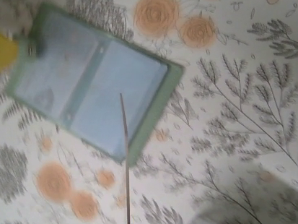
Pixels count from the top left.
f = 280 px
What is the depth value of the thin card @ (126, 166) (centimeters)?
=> 26.2 centimeters
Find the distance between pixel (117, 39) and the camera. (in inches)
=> 10.7 inches
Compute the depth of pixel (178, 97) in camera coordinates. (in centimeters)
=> 26.2 centimeters
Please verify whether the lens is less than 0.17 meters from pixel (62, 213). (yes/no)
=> no
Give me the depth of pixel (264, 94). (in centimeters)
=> 25.0 centimeters
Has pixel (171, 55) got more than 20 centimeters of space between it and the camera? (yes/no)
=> yes
